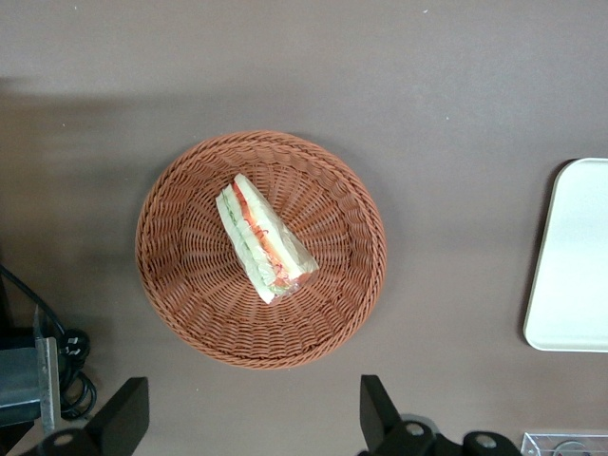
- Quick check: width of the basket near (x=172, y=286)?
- about 28.9 cm
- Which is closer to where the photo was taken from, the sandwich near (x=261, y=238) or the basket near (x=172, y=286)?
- the sandwich
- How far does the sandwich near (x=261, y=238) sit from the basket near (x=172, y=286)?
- about 16.1 cm
